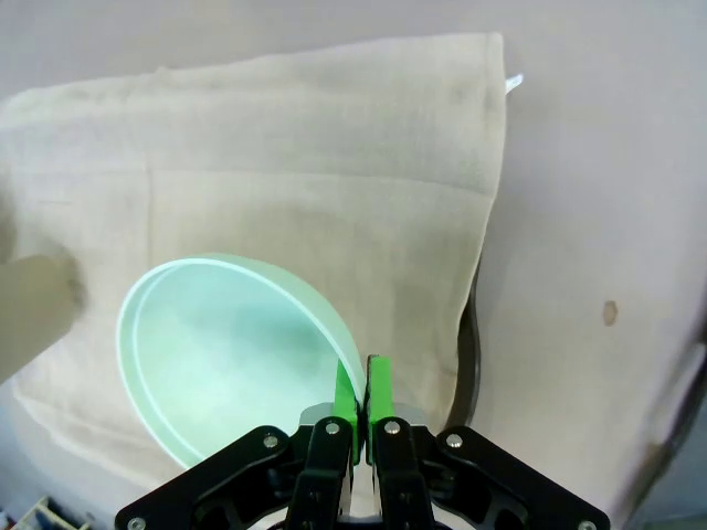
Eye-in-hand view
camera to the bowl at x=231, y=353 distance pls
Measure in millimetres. 164 mm
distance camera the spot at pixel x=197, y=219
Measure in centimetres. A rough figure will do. 23 cm
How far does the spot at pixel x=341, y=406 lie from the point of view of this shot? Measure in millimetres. 119 mm
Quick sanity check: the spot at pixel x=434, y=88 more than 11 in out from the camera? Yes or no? no
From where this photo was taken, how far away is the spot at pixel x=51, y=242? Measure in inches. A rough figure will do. 10 in
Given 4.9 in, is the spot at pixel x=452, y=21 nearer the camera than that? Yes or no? no
